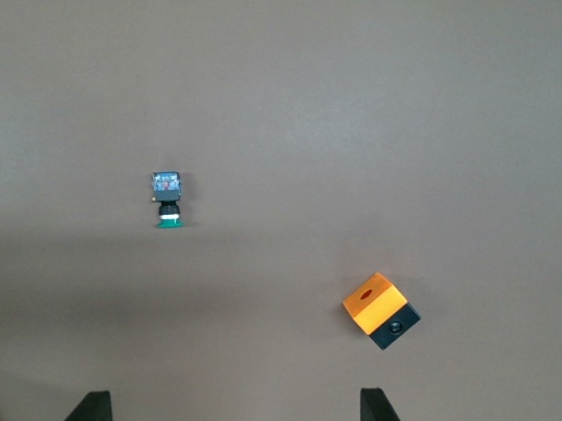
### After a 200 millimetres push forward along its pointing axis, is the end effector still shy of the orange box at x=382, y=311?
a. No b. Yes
b

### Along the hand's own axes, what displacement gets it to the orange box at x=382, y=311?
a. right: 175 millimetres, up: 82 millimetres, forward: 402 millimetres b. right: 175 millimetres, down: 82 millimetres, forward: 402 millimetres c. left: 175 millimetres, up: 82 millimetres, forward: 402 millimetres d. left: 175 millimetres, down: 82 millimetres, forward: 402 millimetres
b

